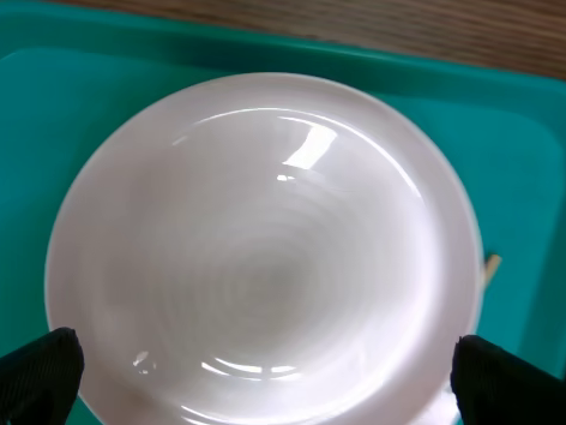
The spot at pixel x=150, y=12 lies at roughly 0.16 metres from the camera.
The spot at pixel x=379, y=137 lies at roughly 0.17 metres from the camera.
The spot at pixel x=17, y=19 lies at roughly 0.15 metres from the camera.
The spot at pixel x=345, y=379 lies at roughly 0.20 metres from the camera.
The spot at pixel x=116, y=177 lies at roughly 0.16 metres from the camera.
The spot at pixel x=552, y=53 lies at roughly 0.18 metres from the camera.
